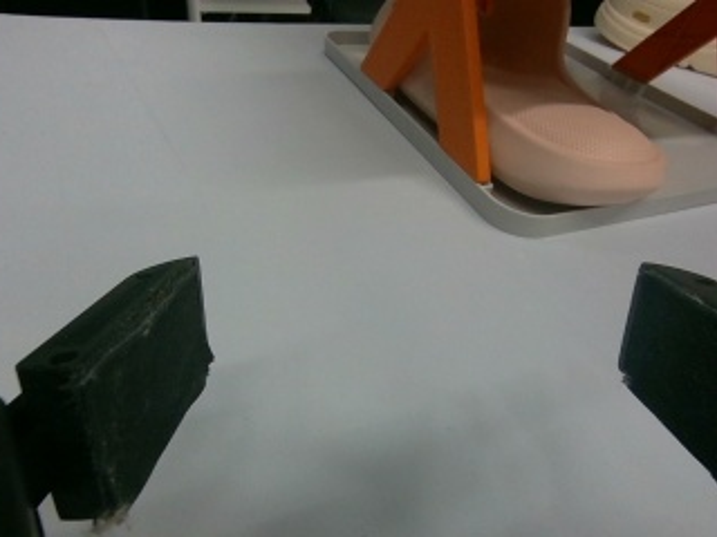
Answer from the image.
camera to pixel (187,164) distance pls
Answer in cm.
Looks like 23.5 centimetres.
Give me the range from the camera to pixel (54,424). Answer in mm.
Somewhere near 62 millimetres.
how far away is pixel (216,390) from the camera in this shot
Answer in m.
Estimated at 0.145 metres.
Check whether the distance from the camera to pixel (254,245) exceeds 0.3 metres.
No.
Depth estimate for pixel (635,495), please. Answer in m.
Estimated at 0.134 metres.
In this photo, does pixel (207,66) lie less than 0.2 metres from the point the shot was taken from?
No.
